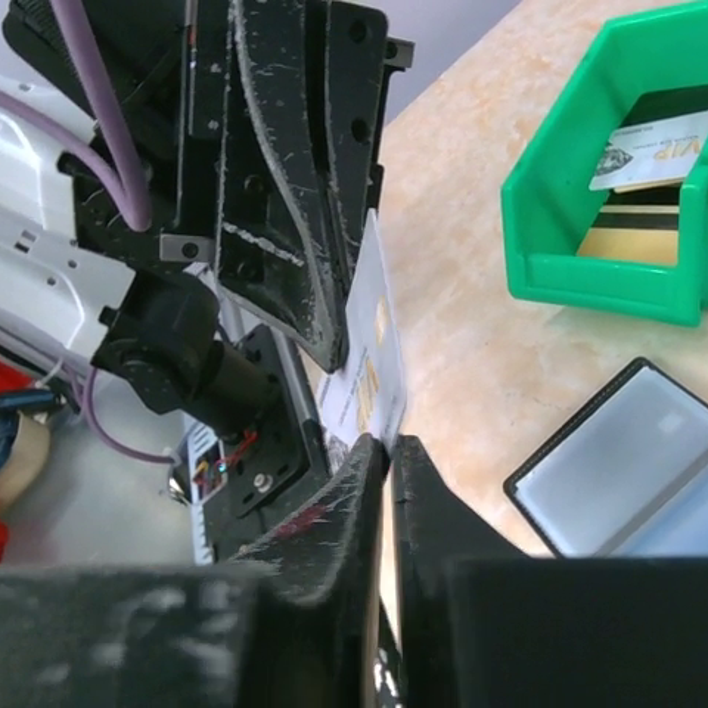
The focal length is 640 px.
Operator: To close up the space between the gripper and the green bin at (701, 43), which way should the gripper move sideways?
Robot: right
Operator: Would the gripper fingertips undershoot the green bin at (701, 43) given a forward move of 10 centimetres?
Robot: yes
